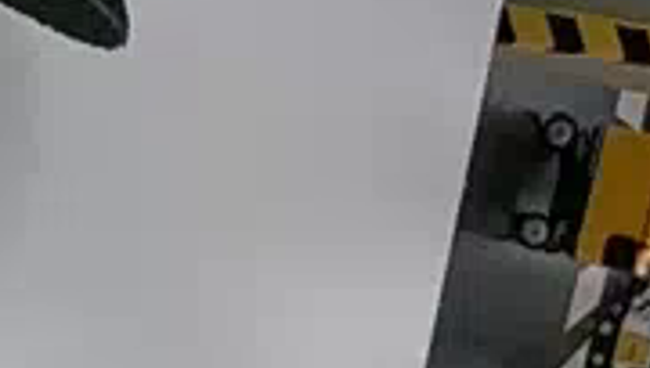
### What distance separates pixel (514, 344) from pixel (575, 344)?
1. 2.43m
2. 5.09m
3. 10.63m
1

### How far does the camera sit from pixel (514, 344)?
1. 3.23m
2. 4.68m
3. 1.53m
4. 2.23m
2

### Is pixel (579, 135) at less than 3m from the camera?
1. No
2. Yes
1

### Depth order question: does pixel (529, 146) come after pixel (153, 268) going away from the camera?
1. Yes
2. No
1

